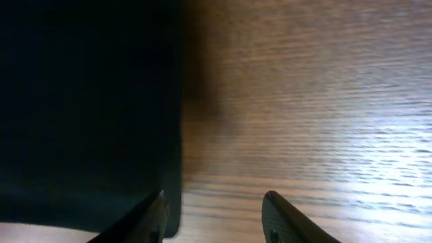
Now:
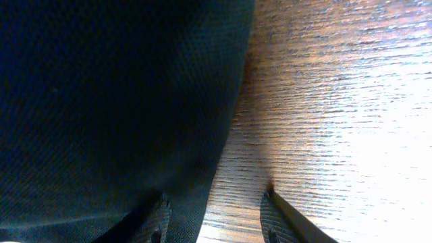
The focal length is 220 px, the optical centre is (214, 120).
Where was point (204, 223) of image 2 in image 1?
[184, 192]
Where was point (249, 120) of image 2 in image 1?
[216, 102]
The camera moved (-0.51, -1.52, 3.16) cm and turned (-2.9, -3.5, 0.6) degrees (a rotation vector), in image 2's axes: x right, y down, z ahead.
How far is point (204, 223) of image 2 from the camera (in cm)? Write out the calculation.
Same point in image 1: (184, 192)
Lens distortion: small
Corrected for the turn = (184, 192) rotated by (2.9, 3.5, -0.6) degrees = (199, 180)
Parallax in y = 180 − 223 = -43 px
Pixels from centre = 180 − 120 = 60 px
Depth = (focal length × move down − pixels from centre × move ahead) ÷ parallax = (220 × (-1.52) − 60 × 3.16) ÷ (-43) = (-334.4 − 189.6) ÷ (-43) = -524 ÷ (-43) = 12.2 cm
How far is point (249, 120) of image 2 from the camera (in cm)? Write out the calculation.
Same point in image 1: (216, 102)
Lens distortion: small
Corrected for the turn = (216, 102) rotated by (2.9, 3.5, -0.6) degrees = (229, 91)
Parallax in y = 91 − 120 = -29 px
Pixels from centre = 91 − 120 = -29 px
Depth = (focal length × move down − pixels from centre × move ahead) ÷ parallax = (220 × (-1.52) − (-29) × 3.16) ÷ (-29) = (-334.4 − (-91.64)) ÷ (-29) = -242.76 ÷ (-29) = 8.4 cm
